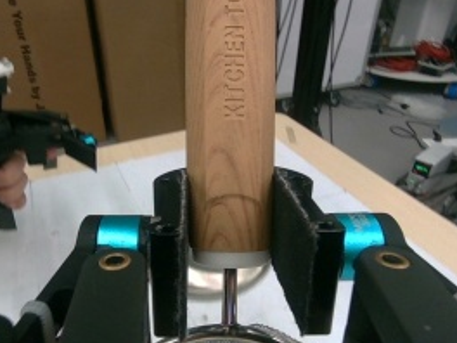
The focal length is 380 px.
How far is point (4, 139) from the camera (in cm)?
33.8
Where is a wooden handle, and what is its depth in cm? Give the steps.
Pixel: (229, 37)
Opposite edges: (187, 123), (272, 123)
Size in pixels = 272 - 187 = 85 px
Physical size ≈ 2.2 cm
Depth = focal length × physical size / size in pixels = 380 × 2.2 / 85 = 9.8 cm
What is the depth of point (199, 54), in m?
0.098
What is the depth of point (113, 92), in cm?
183.5
